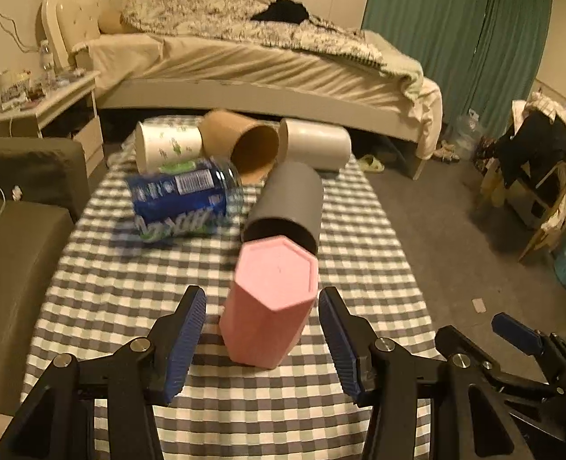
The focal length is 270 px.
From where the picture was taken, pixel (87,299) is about 199 millimeters away.
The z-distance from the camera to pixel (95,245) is 240 millimeters.
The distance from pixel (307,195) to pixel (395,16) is 2957 millimeters.
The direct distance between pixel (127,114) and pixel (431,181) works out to 1976 millimeters.
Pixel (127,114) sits 1331 millimeters from the camera.
